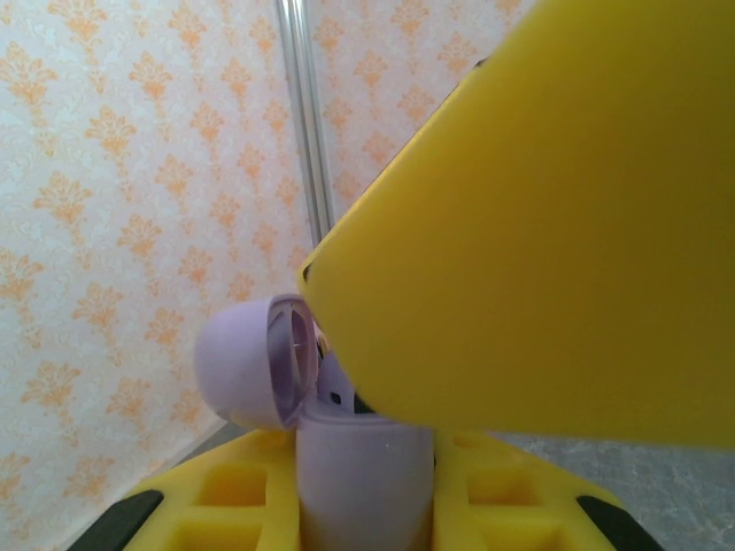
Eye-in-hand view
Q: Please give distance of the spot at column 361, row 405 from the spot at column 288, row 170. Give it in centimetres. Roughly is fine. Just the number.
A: 75
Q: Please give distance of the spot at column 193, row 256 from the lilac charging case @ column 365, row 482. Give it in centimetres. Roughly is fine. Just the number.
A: 62
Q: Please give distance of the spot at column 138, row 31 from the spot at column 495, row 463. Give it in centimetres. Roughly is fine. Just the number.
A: 63
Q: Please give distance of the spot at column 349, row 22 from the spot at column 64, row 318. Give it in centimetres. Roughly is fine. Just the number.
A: 57
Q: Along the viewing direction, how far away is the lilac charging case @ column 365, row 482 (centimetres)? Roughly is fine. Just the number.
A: 6
